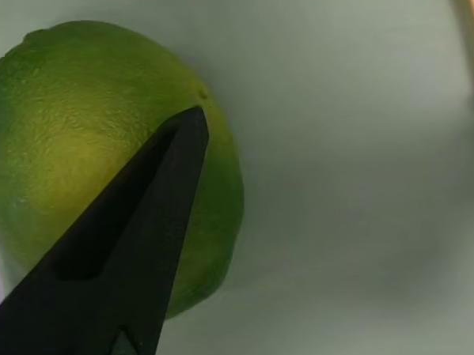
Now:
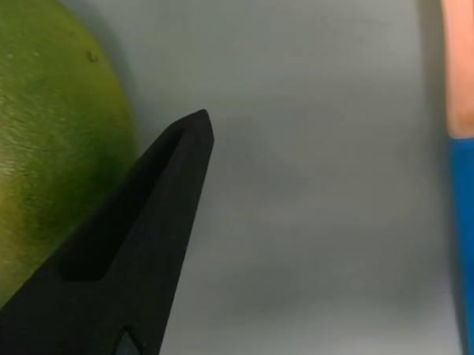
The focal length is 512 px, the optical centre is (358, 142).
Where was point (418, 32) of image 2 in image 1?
[456, 34]
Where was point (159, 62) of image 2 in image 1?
[245, 92]
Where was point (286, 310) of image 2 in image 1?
[376, 289]
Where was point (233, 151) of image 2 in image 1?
[314, 157]
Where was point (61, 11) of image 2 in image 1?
[172, 60]
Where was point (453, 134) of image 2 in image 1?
out of view
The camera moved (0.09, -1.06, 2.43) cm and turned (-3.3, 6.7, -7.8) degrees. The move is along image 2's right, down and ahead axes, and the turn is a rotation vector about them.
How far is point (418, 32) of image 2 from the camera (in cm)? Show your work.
Match in image 1: (456, 34)
Lens distortion: small
Without the rotation = (456, 34) rotated by (3.3, -6.7, 7.8) degrees = (412, 15)
Shift in y = 15 - 32 = -17 px
Pixels from centre = 15 - 142 = -127 px
Depth = (focal length · move down - pixels from centre · move ahead) / shift = (512 · (-1.06) - (-127) · 2.43) / (-17) = (-542.72 - (-308.61)) / (-17) = -234.11 / (-17) = 13.8 cm
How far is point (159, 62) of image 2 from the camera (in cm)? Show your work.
Match in image 1: (245, 92)
Lens distortion: small
Without the rotation = (245, 92) rotated by (3.3, -6.7, 7.8) degrees = (190, 40)
Shift in x = 190 - 159 = 31 px
Pixels from centre = 190 - 358 = -168 px
Depth = (focal length · move right - pixels from centre · move ahead) / shift = (512 · 0.09 - (-168) · 2.43) / 31 = (46.08 - (-408.24)) / 31 = 454.32 / 31 = 14.7 cm
